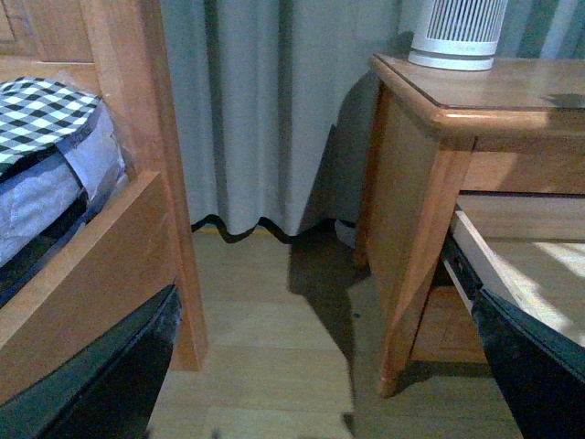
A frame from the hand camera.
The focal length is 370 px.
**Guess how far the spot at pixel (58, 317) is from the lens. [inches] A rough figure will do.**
10 in

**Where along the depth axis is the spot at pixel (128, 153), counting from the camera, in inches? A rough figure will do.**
17 in

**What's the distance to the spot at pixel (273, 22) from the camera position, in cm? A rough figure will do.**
75 cm

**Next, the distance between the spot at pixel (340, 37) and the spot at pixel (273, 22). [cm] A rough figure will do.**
14 cm

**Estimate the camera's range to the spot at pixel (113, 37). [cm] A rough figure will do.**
36 cm

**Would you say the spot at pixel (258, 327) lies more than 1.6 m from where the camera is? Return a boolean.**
false

